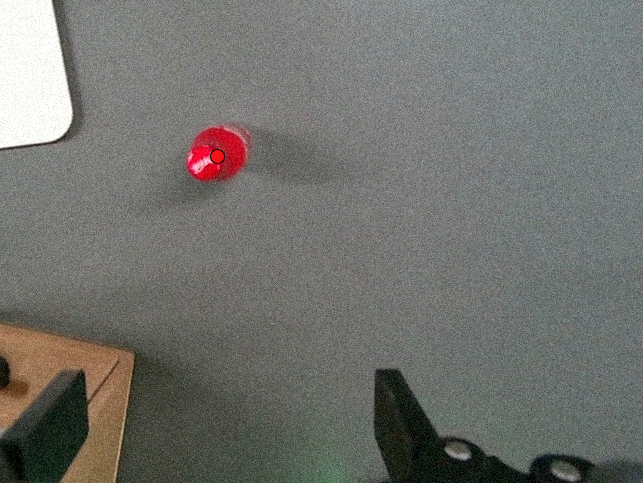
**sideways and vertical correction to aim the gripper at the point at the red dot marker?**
Left: 2.1 cm; up: 6.5 cm

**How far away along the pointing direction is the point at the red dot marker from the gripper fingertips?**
22.8 cm

